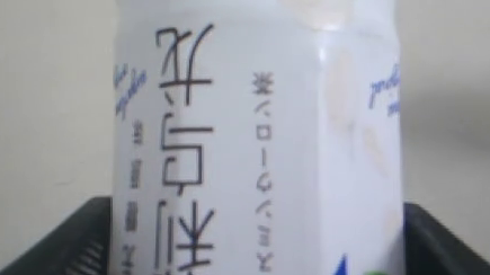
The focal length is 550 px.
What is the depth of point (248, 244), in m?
0.09
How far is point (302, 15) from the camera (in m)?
0.10
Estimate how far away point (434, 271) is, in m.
0.09
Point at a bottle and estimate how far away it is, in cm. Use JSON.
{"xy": [258, 269], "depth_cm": 9.2}
